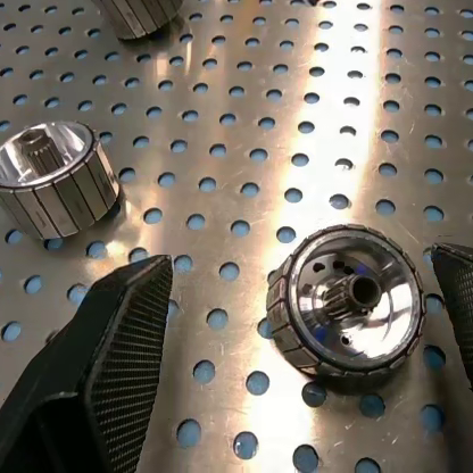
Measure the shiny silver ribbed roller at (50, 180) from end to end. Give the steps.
Physical size: about 3.4 cm
Edges: (1, 205), (103, 154)
Apparent size = sqrt((103 - 1)^2 + (205 - 154)^2) = 114 px
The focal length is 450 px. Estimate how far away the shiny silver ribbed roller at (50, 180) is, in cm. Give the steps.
Depth = focal length * physical size / apparent size = 450 * 3.4 / 114 = 13.4 cm
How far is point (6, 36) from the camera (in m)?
0.210
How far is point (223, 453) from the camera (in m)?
0.109
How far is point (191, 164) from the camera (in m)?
0.161
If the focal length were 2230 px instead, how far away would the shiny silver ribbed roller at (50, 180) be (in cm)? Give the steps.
Depth = focal length * physical size / apparent size = 2230 * 3.4 / 114 = 66.5 cm
